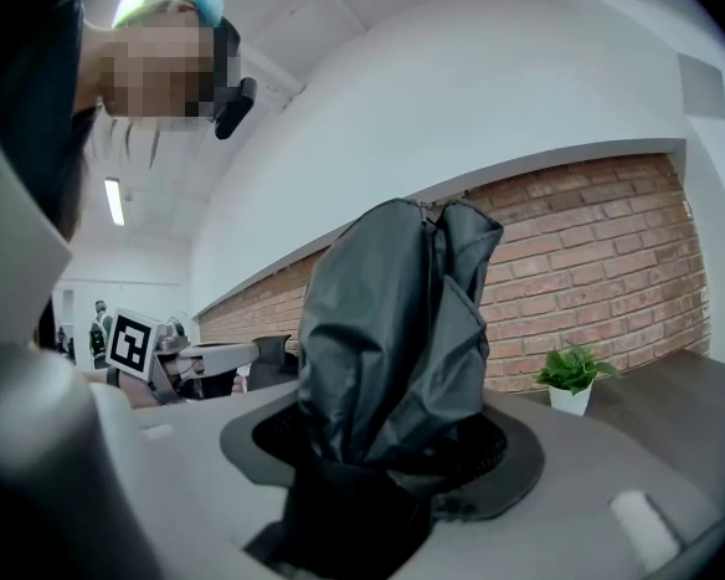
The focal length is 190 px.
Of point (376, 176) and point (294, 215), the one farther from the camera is point (294, 215).
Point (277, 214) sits 95.6 centimetres from the camera.
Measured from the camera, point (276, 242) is 94.1 centimetres away.
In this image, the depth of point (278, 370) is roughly 91.9 centimetres.
